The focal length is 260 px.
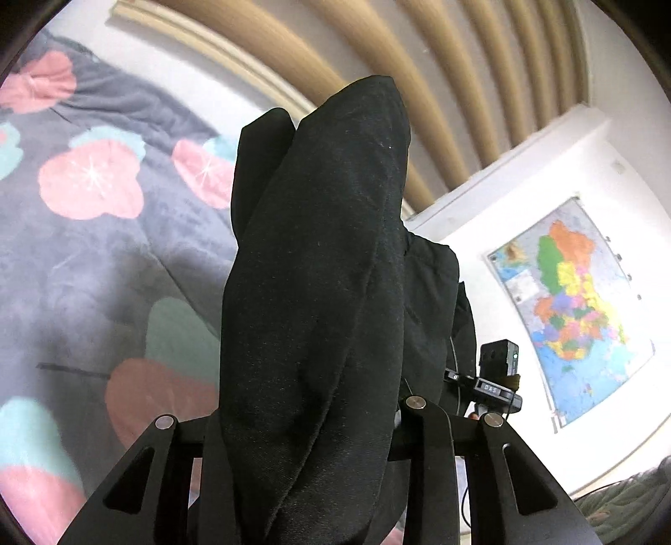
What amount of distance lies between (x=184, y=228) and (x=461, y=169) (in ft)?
3.353

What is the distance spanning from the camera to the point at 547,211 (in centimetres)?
84.1

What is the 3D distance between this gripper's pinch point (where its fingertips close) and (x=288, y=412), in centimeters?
6.9

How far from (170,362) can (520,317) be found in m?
1.154

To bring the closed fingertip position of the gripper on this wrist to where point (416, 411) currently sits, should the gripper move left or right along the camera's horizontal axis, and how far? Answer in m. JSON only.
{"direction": "right", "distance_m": 0.029}

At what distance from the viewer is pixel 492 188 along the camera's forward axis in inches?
34.49

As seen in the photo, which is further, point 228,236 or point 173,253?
point 228,236

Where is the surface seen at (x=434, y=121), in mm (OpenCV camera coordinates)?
(346, -553, 695)

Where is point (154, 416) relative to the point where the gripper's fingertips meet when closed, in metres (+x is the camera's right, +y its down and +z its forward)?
(-0.212, 0.121, 0.094)

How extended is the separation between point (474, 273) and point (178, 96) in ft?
4.178

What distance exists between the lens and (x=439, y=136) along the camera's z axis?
0.752 metres

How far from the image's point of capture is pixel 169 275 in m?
0.336

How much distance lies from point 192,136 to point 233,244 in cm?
32.7

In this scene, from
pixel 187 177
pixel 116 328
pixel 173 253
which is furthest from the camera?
pixel 187 177

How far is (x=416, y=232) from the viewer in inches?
42.62

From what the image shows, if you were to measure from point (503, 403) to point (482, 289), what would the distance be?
0.849m

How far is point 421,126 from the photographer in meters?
0.714

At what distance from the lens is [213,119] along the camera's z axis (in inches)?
21.91

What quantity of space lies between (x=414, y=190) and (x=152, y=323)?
991 mm

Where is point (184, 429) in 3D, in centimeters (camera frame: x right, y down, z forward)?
(-4.9, 4.8, 6.6)

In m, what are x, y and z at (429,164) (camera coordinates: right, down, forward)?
(0.374, -0.464, 0.865)

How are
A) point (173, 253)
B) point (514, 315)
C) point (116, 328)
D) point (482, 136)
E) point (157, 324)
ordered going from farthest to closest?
point (514, 315) → point (482, 136) → point (173, 253) → point (157, 324) → point (116, 328)

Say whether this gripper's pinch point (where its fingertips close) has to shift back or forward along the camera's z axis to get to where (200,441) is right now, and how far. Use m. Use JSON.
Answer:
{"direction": "back", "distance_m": 0.067}

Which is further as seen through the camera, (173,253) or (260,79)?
(260,79)

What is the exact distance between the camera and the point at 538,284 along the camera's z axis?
2.729 feet

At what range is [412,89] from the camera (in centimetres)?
58.6

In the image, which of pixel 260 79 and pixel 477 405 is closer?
pixel 477 405
